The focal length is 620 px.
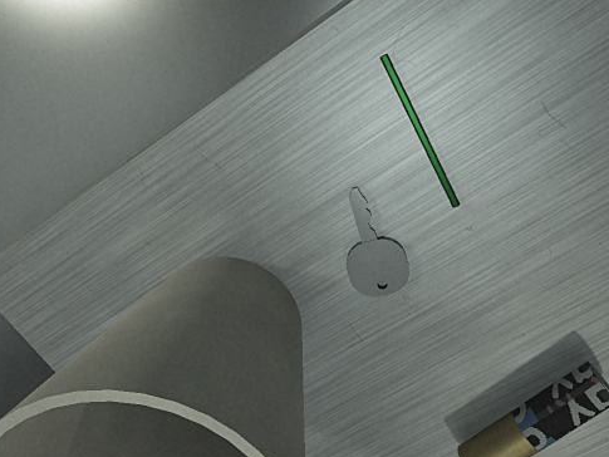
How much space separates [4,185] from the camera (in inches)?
39.03

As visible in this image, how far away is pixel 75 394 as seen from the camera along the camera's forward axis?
0.14 m

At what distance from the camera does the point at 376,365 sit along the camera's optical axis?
0.26 metres

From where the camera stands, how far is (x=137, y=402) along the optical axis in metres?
0.14

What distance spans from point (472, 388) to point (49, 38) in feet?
2.79

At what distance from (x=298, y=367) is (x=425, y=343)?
6.6cm

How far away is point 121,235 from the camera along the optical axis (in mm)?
248

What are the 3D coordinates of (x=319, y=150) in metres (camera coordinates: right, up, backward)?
(0.006, 0.029, -0.228)

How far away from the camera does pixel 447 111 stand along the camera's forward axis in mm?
218

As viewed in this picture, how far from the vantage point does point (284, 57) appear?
0.22 meters

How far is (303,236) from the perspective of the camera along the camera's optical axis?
240mm

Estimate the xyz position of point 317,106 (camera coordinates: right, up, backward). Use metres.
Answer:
(0.005, 0.044, -0.222)
